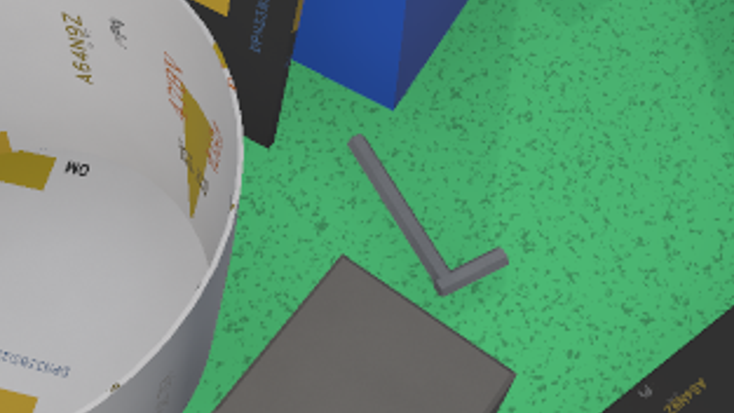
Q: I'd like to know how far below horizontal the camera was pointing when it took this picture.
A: 63 degrees
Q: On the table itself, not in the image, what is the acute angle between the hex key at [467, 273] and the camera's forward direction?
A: 34 degrees
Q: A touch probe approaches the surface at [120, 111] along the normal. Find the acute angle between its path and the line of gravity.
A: 81 degrees
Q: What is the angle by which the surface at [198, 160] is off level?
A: 81 degrees
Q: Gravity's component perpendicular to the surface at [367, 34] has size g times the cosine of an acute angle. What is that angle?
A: 90 degrees
